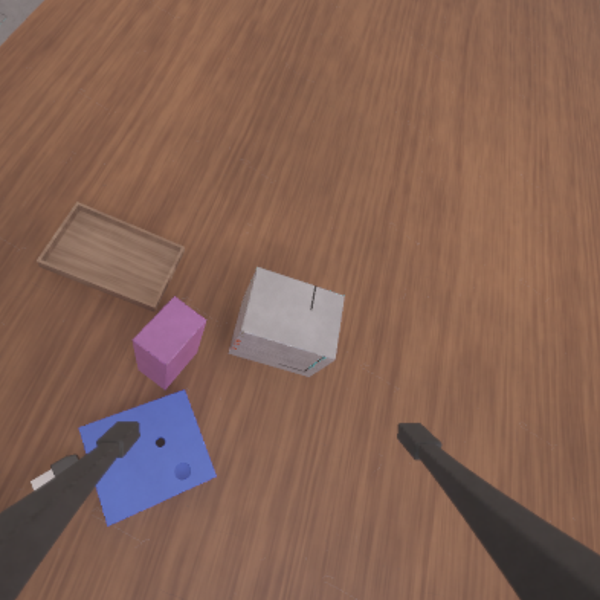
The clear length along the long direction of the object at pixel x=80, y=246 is 3.9 in.
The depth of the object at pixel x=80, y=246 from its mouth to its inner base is 0.3 in.
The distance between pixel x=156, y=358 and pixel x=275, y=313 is 4.0 in.
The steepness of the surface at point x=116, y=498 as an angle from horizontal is 0°.
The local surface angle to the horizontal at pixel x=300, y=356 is 89°.
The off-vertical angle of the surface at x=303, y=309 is 90°.
